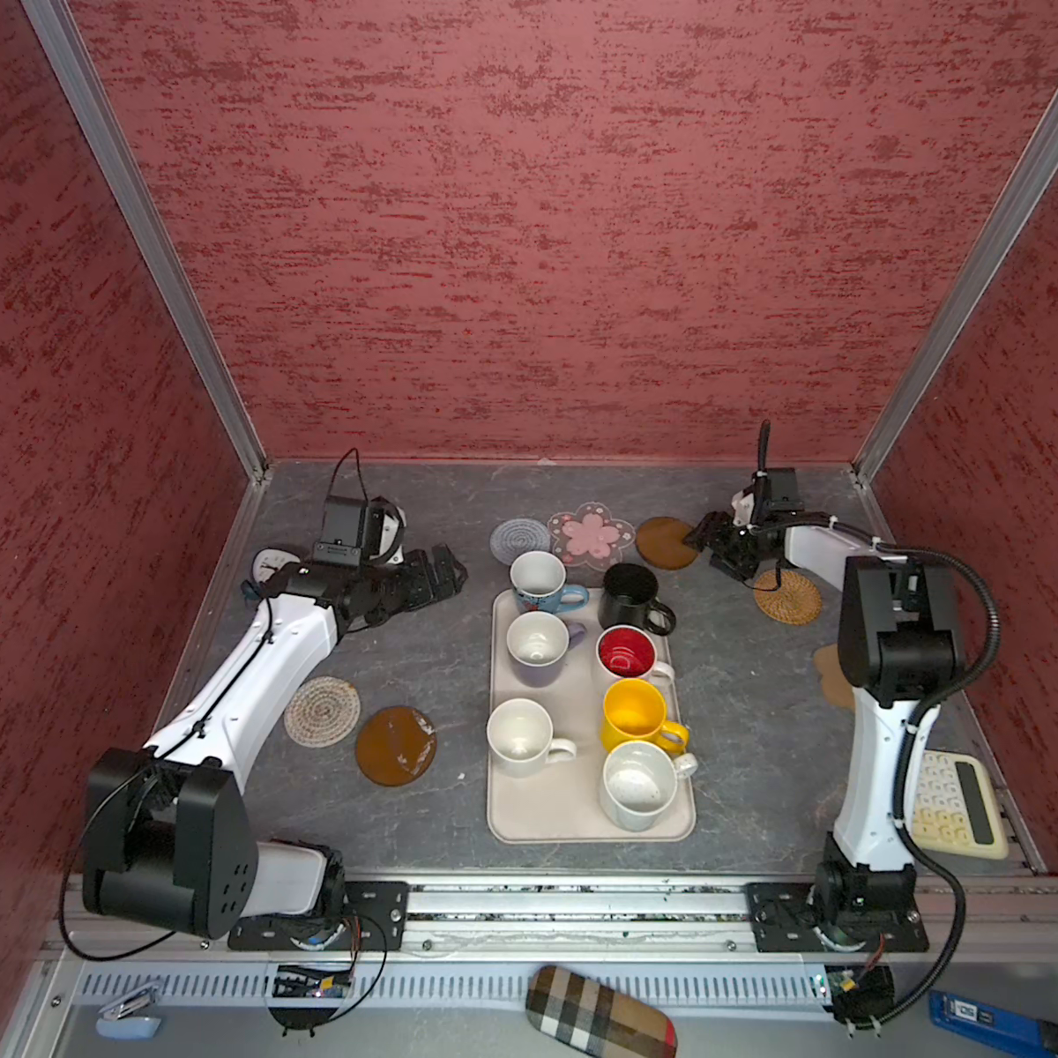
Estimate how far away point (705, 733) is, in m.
0.906
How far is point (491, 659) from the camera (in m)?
0.962
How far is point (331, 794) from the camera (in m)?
0.853
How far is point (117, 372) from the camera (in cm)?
86.6
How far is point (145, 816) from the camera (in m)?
0.465
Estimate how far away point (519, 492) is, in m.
1.195
